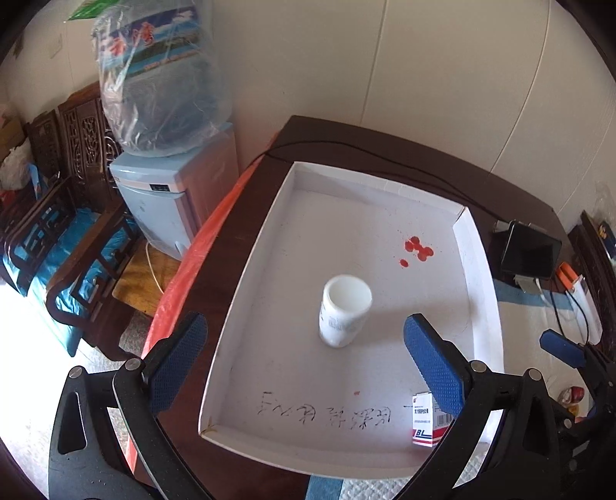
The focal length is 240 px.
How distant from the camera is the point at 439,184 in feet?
1.182

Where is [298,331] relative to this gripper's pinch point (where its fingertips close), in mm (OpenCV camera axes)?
(-5, 34, 68)

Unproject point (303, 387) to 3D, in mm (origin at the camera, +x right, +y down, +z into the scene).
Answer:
(-1, 109, 169)

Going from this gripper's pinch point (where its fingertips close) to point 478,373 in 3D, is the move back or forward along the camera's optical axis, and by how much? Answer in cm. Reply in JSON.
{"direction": "back", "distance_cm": 7.2}

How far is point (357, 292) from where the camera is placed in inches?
6.32

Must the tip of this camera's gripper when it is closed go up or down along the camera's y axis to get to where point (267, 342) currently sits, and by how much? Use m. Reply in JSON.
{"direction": "down", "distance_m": 0.043}

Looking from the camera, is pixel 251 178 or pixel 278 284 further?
pixel 251 178

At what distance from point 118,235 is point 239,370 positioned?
71.6cm

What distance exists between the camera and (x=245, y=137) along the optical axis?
1.887 ft

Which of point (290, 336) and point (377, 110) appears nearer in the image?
point (290, 336)

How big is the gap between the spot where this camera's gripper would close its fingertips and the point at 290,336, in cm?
7.6

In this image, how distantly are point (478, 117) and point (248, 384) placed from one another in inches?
25.89

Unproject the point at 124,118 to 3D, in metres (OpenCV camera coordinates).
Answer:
(-0.344, -0.255, 0.300)

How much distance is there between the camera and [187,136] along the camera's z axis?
15.32 inches

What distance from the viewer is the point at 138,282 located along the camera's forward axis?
0.597 meters

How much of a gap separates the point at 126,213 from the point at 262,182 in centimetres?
53.6

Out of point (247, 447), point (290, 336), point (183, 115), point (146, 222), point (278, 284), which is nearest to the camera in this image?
point (247, 447)

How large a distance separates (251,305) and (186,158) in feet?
1.206

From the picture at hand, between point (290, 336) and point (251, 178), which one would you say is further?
point (251, 178)

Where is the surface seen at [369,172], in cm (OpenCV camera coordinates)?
(10.1, -12.4, 35.1)

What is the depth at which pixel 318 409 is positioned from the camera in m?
0.159

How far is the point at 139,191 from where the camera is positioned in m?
0.433

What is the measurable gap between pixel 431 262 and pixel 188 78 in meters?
0.500

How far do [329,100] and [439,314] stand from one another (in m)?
0.492

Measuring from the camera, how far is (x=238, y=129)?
557mm

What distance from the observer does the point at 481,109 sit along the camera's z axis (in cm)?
36.3

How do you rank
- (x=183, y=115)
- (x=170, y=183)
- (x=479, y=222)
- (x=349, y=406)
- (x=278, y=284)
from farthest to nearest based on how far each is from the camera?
1. (x=170, y=183)
2. (x=183, y=115)
3. (x=479, y=222)
4. (x=278, y=284)
5. (x=349, y=406)
